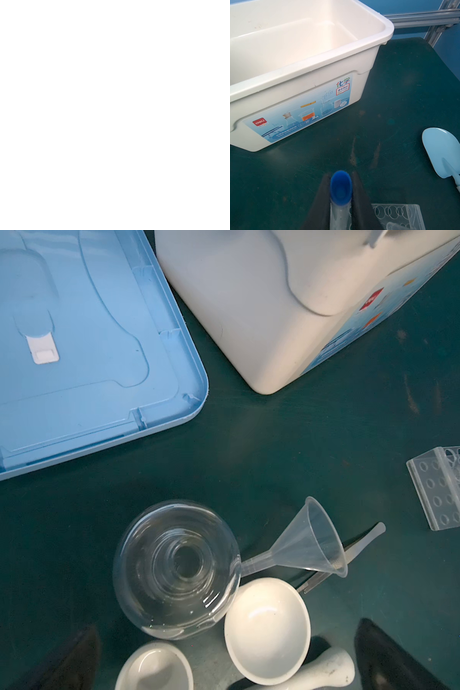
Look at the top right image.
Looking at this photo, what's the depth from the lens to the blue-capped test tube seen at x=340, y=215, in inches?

2.5 in

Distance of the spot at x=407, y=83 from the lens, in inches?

14.6 in

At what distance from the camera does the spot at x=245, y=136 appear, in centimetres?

19.8 cm

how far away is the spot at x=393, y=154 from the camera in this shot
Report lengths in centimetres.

27.5 cm

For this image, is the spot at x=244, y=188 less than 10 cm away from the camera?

no

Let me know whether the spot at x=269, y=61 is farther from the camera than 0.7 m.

no

